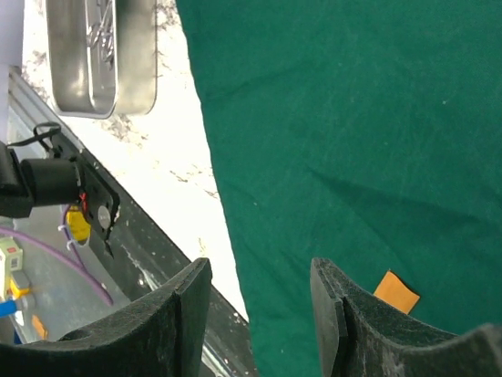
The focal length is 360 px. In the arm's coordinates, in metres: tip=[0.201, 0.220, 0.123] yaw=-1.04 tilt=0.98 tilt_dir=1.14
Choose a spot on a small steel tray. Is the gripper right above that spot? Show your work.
Small steel tray: pixel (102, 40)
Where the gripper would land: (370, 231)
Gap right in the image ≈ -0.329 m
Gap up in the image ≈ 0.190 m
Image right, in the arm's axes = (cos(yaw), sin(yaw)) = (cos(-1.04), sin(-1.04)) = (0.506, -0.862)
Image up, in the arm's axes = (-sin(yaw), cos(yaw)) = (0.862, 0.506)
Move = gap right × image right + gap up × image up = -0.329 × (0.506, -0.862) + 0.190 × (0.862, 0.506) = (-0.003, 0.380) m
Target = tip + move = (0.201, 0.220) + (-0.003, 0.380) = (0.198, 0.600) m
Distance to move = √((-0.003)² + 0.380²) = 0.380 m
Lined up (within 0.02 m)? 0.380 ≥ 0.02, so no
